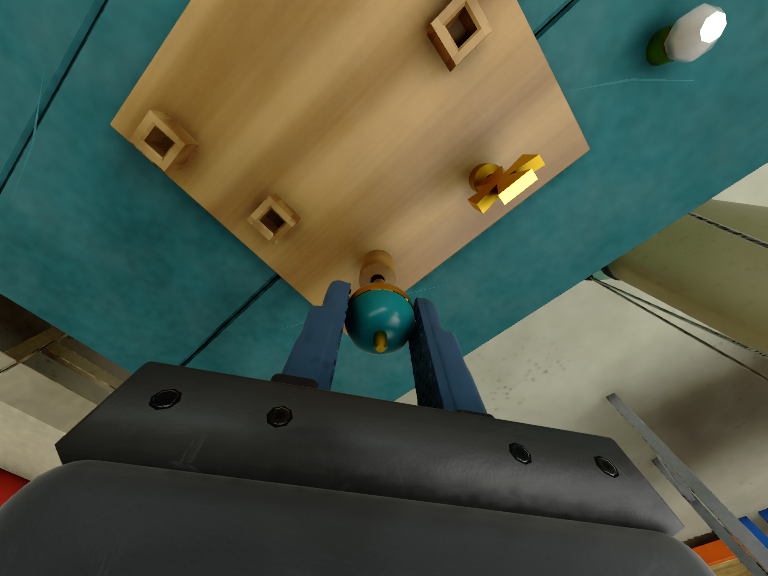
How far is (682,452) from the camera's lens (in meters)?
1.601

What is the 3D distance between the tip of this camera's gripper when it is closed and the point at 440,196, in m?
0.087

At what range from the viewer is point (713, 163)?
0.616ft

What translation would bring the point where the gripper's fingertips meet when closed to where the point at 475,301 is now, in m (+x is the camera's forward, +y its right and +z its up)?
(0.077, 0.076, -0.001)

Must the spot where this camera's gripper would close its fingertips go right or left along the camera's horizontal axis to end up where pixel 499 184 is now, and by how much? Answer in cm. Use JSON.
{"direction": "right", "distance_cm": 6.2}

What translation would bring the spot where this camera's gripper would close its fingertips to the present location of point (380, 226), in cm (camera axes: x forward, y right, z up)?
(4.2, 0.0, 5.2)

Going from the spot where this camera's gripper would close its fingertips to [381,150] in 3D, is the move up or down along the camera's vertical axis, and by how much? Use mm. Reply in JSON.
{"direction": "up", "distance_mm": 94}

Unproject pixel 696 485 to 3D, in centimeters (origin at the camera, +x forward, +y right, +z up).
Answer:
(101.7, 112.0, -70.8)

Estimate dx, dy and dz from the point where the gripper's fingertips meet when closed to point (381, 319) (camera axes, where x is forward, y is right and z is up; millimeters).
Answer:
(-29, 1, -4)

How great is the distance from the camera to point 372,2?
0.475 feet

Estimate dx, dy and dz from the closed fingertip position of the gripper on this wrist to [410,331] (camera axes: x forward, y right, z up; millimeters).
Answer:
(-21, 15, -11)

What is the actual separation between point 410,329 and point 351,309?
2.9cm

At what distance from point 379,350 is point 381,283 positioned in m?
0.033

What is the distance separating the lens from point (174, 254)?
209mm

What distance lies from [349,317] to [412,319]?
0.029m

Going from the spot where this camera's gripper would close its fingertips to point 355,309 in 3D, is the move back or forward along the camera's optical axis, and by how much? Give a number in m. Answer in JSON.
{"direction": "back", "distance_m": 0.024}

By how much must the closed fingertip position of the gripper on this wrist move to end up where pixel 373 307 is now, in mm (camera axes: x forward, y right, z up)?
(-28, -2, 1)

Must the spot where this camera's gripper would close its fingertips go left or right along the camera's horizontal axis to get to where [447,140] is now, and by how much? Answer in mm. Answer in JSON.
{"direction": "right", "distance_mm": 41}

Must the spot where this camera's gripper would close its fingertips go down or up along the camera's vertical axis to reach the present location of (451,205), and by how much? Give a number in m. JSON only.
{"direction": "up", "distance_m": 0.065}

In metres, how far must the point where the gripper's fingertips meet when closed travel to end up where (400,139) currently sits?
0.102
